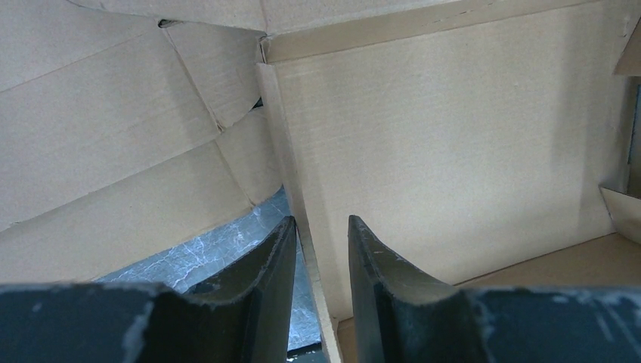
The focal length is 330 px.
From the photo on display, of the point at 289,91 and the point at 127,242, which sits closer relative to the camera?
the point at 289,91

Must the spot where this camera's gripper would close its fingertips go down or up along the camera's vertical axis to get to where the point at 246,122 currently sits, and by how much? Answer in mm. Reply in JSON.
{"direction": "up", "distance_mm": 51}

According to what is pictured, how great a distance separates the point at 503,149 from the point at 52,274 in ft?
0.959

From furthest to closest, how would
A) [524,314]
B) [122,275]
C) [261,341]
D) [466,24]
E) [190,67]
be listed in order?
1. [122,275]
2. [466,24]
3. [190,67]
4. [261,341]
5. [524,314]

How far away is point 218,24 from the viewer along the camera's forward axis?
15.6cm

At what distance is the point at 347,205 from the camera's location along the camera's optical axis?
0.672 feet

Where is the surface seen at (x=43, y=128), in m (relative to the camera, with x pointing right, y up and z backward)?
(-0.141, 0.027, -0.161)

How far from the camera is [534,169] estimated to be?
229 millimetres

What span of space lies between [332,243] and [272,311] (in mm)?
132

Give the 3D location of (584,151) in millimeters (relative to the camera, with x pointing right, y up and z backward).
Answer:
(186, 22, -232)

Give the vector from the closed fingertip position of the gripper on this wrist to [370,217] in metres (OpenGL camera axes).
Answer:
(0.031, -0.004, -0.063)

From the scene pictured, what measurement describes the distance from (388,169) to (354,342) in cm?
11.7

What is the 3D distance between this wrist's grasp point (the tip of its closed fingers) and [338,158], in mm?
56

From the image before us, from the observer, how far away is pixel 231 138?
0.598 feet

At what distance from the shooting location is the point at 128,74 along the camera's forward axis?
0.160 meters

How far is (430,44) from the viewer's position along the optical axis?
0.183 metres

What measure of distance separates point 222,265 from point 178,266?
0.027 m

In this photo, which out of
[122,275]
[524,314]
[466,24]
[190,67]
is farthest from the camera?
[122,275]

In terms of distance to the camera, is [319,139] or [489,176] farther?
[489,176]

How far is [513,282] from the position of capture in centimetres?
23.8

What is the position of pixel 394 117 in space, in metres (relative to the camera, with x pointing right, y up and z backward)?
(0.041, 0.038, -0.193)

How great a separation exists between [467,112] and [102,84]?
20.4 cm

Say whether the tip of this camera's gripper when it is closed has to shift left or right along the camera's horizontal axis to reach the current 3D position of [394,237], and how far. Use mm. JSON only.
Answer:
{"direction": "right", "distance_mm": 48}

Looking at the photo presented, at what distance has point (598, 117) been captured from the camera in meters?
0.225

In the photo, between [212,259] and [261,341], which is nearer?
[261,341]

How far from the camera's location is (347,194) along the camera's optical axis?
203mm

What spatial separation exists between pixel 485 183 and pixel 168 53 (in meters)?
0.209
